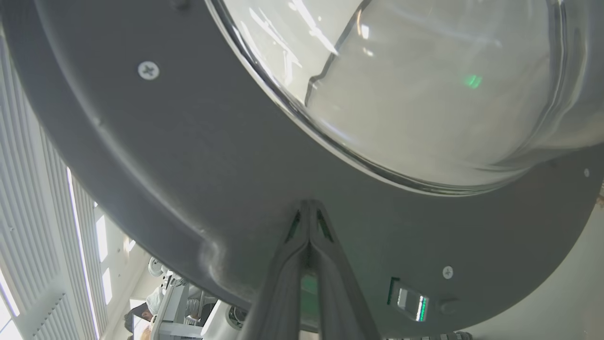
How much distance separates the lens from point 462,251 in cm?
12.0

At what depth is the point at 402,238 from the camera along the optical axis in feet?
0.369

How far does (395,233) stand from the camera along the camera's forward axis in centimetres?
11.2
